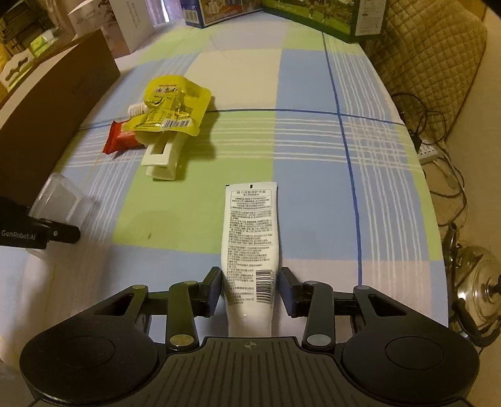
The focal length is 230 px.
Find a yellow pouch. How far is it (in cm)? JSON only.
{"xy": [176, 102], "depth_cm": 21.5}
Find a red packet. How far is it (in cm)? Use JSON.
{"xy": [119, 140], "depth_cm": 23.4}
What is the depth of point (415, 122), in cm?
57.6
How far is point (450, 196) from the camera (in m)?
0.511
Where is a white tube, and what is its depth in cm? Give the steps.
Location: (249, 248)
Edges: (221, 259), (278, 259)
Size in pixels = 278 - 221 = 57 px
Real size ~ 3.8 cm
Depth = focal length * real size / size in pixels = 230 * 3.8 / 57 = 15.3 cm
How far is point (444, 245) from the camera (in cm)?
34.5
